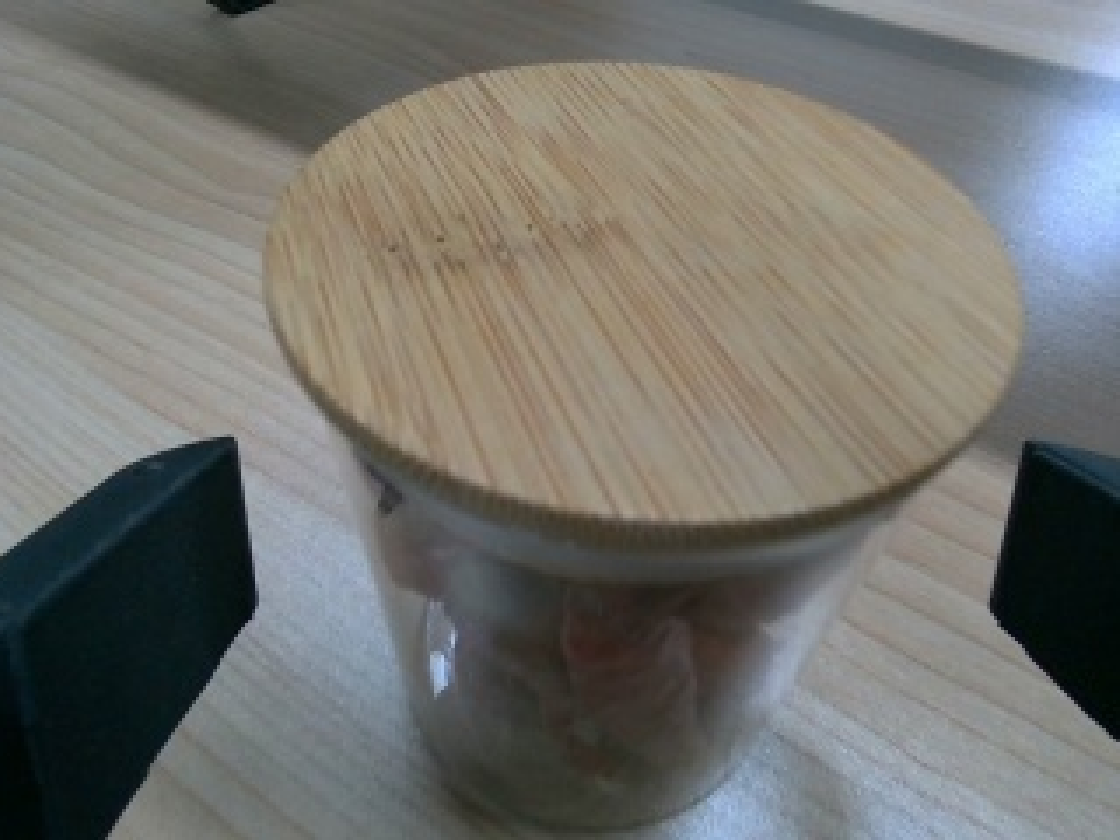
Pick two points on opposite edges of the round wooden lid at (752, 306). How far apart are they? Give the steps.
True size ≈ 7.0 cm
Edges: (271, 306), (1020, 306)
Size in the image = 1020 - 271 = 749 px
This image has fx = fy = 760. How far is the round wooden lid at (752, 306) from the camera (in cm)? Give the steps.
Distance from the camera = focal length * true size / size in the image = 760 * 7.0 / 749 = 7.1 cm
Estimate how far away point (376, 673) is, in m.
0.139
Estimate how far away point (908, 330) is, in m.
0.070
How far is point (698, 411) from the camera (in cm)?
6.3
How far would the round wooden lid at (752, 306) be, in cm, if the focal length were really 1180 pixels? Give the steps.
Distance from the camera = focal length * true size / size in the image = 1180 * 7.0 / 749 = 11.0 cm
